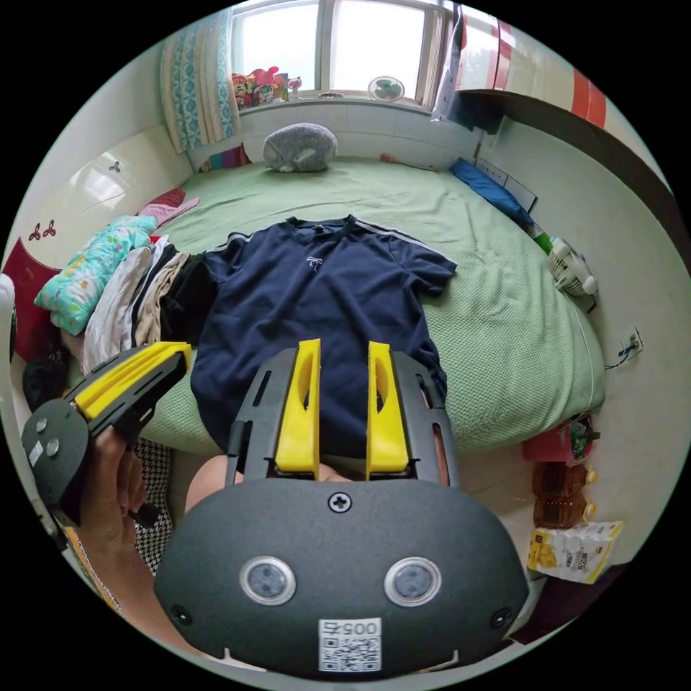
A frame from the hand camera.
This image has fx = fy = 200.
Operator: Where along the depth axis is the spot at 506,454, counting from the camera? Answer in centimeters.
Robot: 79.0
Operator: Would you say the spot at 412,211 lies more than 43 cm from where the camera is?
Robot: Yep.
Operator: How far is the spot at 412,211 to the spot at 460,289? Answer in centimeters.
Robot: 44.4
